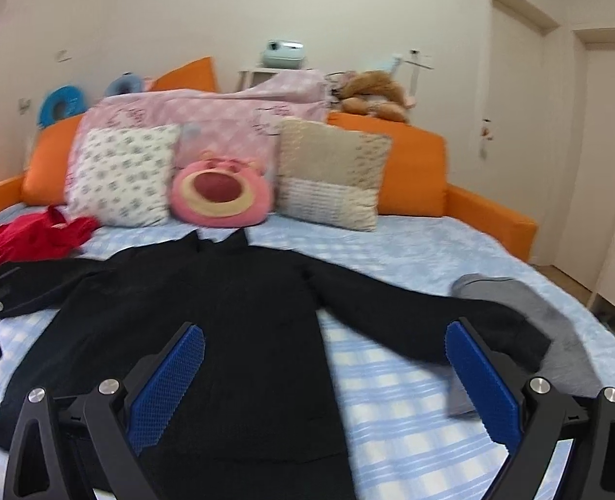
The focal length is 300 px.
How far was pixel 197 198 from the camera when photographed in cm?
89.2

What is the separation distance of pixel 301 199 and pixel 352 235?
21.2cm

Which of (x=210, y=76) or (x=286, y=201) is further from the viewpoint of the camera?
(x=210, y=76)

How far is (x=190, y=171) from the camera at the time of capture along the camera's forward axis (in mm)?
930

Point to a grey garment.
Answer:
(535, 321)

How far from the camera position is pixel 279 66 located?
1.14m

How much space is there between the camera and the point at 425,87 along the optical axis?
1.34 metres

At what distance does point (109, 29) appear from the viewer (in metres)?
0.99

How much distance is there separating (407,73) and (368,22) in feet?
1.14

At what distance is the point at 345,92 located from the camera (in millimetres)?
1217

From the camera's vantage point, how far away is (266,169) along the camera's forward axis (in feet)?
3.43

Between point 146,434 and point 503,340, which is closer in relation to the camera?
point 146,434

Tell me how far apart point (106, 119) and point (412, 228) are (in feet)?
4.33

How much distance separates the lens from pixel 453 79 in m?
1.32

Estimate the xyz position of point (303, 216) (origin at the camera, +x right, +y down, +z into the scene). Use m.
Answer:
(-0.013, -0.116, 1.047)

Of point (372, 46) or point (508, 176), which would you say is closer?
point (372, 46)

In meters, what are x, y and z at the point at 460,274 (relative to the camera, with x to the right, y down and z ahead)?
(0.381, 0.065, 0.678)

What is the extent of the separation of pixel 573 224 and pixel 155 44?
10.154ft
